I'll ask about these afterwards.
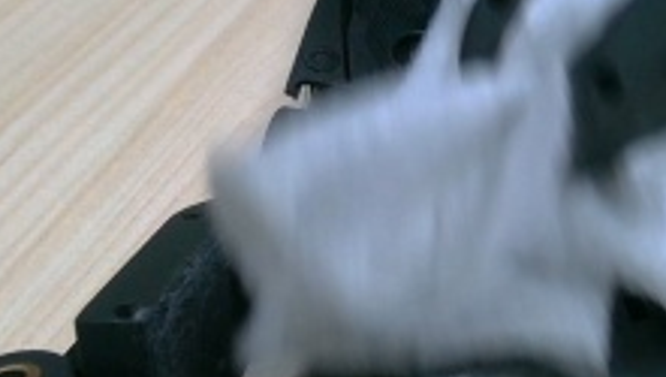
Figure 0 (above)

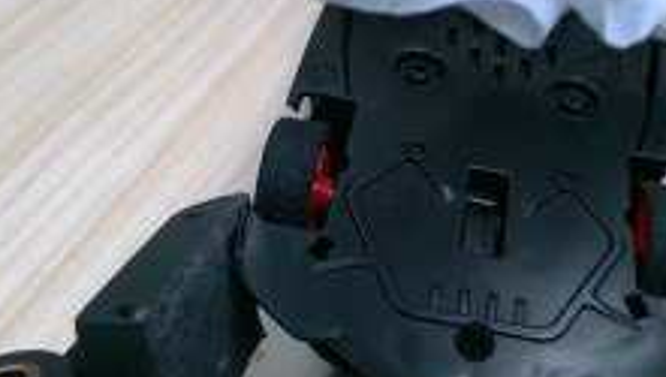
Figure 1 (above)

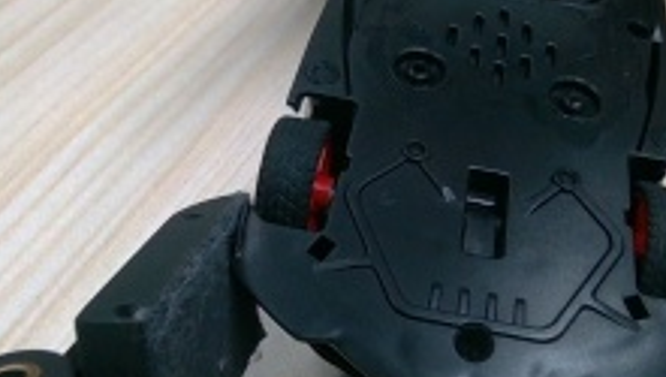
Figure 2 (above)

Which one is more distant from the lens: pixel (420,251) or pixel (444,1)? Pixel (444,1).
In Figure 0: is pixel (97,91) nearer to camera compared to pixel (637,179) No.
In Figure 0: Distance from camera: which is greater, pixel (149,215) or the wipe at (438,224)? Pixel (149,215).
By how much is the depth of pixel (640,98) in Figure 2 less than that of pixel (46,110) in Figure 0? 6.6 cm.
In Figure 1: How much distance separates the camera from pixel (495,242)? 8.3 cm.
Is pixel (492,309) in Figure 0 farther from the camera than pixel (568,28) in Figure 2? No.
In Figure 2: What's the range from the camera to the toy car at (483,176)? 8.8 cm.
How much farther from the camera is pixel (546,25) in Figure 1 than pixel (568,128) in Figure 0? 2.4 cm.
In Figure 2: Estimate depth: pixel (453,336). 7.5 cm.
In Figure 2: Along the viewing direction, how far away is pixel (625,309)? 7.7 cm.
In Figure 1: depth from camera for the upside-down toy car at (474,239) 8.4 cm.
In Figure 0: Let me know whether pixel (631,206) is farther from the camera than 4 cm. Yes.
